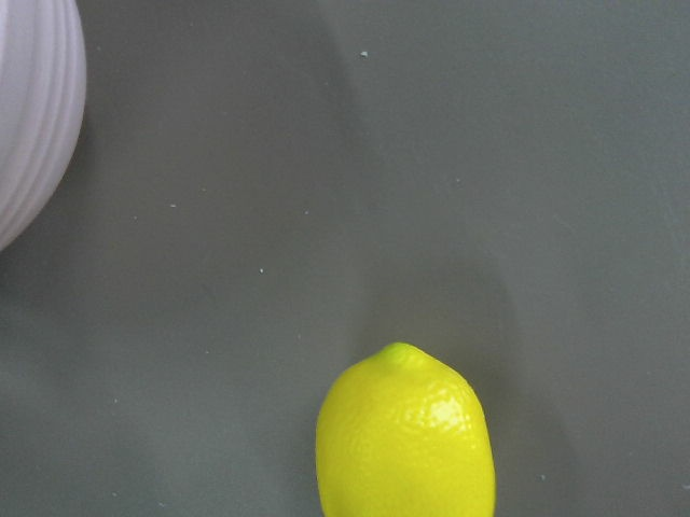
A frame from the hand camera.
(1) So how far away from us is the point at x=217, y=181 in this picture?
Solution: 22.4 cm.
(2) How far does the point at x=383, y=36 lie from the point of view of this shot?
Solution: 21.5 cm.
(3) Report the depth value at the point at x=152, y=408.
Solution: 23.1 cm.
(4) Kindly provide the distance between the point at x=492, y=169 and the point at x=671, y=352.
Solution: 10.7 cm.
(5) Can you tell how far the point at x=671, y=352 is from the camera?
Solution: 20.8 cm.
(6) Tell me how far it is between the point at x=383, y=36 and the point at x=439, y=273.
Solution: 10.4 cm.
